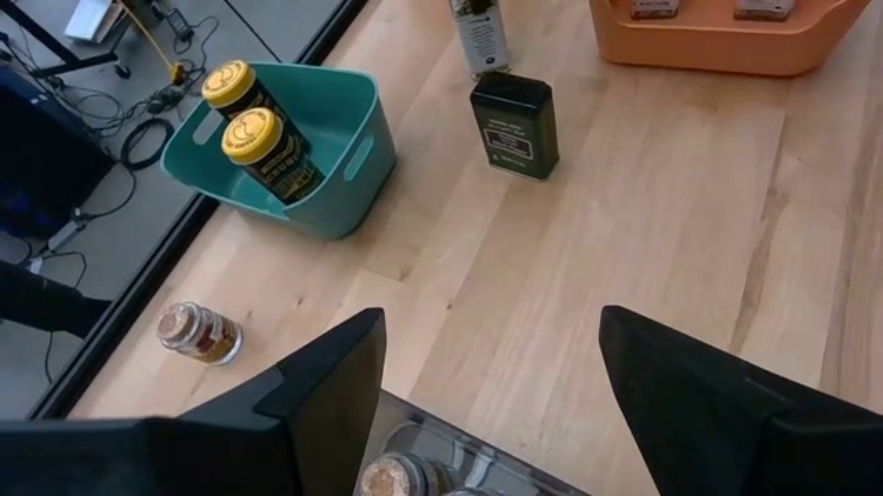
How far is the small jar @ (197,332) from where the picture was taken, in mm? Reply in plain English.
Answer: 354 mm, roughly.
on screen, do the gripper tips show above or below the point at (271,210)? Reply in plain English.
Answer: In the picture, the gripper tips are below the point at (271,210).
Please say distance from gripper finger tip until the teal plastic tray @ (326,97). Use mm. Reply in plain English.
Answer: approx 393 mm
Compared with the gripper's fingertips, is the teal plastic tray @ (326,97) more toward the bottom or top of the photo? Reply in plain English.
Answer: The teal plastic tray @ (326,97) is closer to the top edge than the gripper's fingertips.
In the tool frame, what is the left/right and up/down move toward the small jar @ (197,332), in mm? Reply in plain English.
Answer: Move the gripper 208 mm to the left and 126 mm down.
